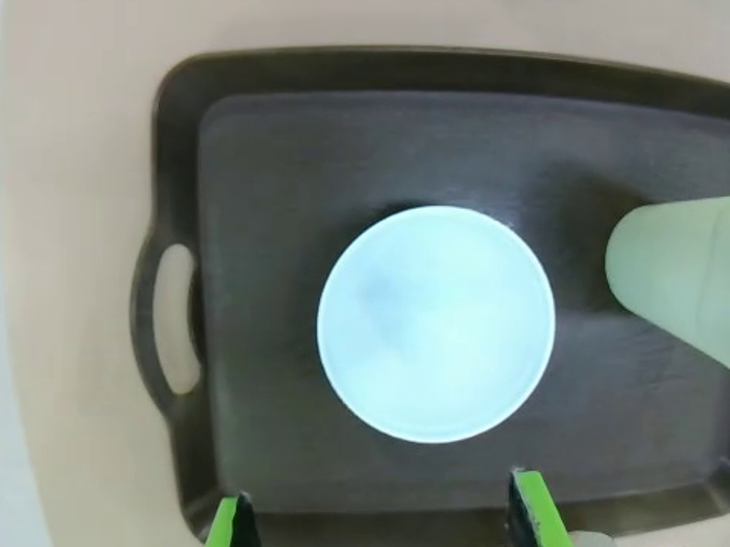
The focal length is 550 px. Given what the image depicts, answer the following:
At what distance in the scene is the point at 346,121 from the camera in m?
0.295

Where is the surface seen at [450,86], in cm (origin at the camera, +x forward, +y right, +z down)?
(29.7, 4.8, -10.5)

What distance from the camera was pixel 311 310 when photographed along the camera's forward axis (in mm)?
307

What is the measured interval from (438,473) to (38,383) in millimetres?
255

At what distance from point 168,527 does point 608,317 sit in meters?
0.315

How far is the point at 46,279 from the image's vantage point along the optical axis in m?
0.284

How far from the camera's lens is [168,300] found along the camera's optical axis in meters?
0.295

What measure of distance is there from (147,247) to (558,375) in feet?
0.855

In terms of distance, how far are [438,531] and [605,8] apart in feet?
1.166

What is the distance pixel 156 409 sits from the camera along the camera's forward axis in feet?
0.988

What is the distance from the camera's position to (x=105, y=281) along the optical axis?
0.289 m

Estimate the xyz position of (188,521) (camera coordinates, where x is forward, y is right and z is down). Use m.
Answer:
(0.313, -0.111, 0.157)

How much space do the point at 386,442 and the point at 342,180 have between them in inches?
6.15

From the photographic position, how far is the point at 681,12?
319 mm

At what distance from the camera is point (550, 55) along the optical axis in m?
0.302

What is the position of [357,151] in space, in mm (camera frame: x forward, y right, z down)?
(299, -4, -67)

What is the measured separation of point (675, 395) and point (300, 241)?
0.938 ft

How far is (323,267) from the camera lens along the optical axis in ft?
0.999
